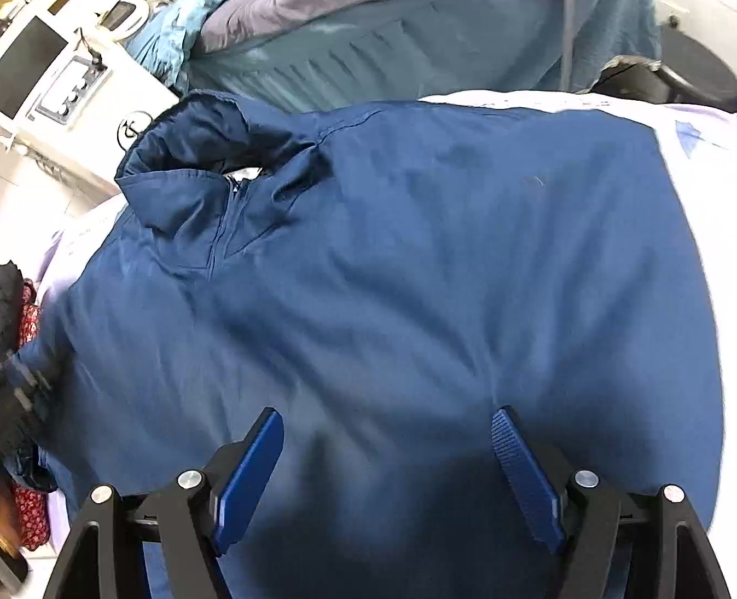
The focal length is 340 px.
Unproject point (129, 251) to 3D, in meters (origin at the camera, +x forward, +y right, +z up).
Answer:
(0.246, -0.216, 0.048)

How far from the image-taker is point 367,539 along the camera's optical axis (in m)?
0.102

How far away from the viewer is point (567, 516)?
0.054 m

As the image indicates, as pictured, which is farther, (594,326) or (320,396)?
(320,396)

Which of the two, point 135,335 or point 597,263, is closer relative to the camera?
point 597,263

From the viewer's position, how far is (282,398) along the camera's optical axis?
13.9cm

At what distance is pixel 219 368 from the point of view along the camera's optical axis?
0.519 ft

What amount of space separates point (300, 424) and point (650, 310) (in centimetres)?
14.5

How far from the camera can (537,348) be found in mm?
106

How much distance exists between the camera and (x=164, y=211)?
0.220m

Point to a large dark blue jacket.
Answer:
(416, 268)

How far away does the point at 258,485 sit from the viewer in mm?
84

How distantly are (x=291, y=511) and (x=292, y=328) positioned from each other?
0.267 feet

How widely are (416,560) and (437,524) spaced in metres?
0.017

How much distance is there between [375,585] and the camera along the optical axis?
0.299 ft

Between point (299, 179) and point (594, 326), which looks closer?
point (594, 326)

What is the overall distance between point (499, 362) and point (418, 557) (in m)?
0.078

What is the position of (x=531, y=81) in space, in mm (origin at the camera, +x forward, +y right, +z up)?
(485, 298, 424)
